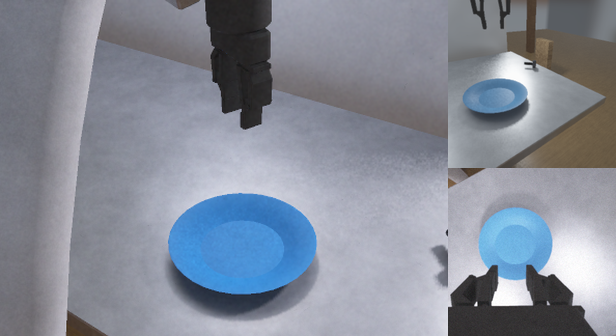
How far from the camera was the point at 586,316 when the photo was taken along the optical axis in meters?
0.47

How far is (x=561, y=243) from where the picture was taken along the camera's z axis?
39.1 cm

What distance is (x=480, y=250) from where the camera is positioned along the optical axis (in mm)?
338

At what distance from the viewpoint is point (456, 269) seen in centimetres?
36.1

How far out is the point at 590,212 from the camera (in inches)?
15.04

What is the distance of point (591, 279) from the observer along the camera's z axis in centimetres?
43.4
